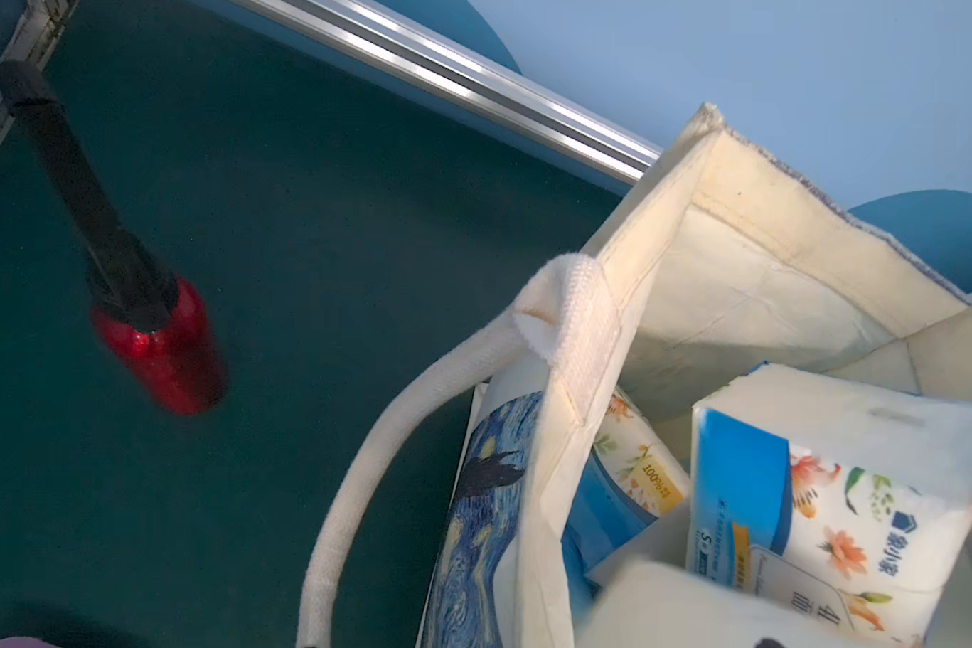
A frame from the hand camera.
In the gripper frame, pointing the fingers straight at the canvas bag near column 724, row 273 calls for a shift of 8.5 cm to the right and 2.8 cm up.
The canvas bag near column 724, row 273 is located 17.7 cm from the end effector's fingertips.
